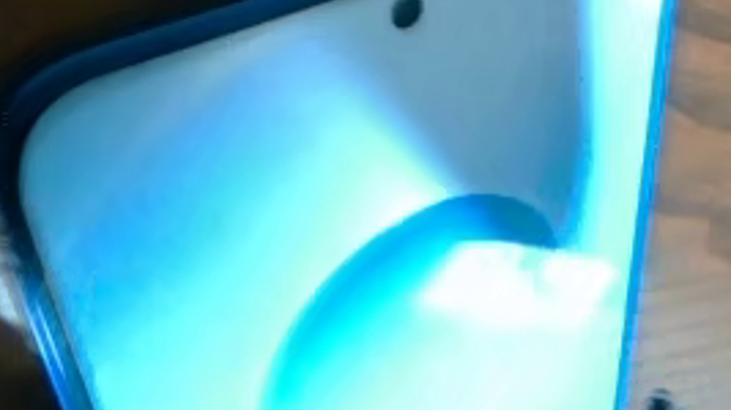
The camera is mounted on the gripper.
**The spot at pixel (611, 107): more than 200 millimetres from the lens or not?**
no

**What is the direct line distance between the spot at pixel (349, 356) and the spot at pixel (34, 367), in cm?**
3.2 centimetres

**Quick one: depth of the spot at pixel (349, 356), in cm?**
9.7 centimetres

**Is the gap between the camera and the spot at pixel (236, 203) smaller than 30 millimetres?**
no

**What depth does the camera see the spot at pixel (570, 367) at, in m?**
0.119 metres

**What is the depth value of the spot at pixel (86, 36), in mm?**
76 millimetres

